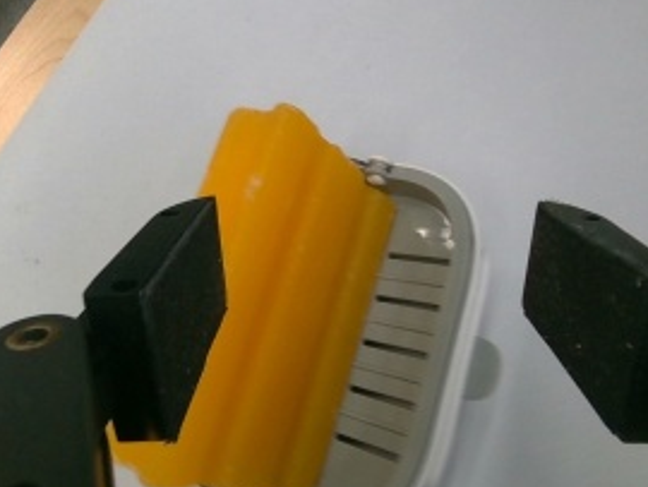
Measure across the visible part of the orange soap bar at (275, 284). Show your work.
Real size ≈ 11.5 cm
Edge pixels: (208, 485), (325, 139)
Size in pixels = √((325 − 208)² + (485 − 139)²) = 365 px
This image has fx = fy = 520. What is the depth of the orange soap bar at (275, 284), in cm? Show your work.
Depth = focal length × real size ÷ size in pixels = 520 × 11.5 ÷ 365 = 16.4 cm
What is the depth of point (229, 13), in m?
0.28
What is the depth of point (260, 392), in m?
0.16
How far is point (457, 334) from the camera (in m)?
0.17
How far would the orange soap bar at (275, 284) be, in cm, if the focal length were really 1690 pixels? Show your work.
Depth = focal length × real size ÷ size in pixels = 1690 × 11.5 ÷ 365 = 53.2 cm
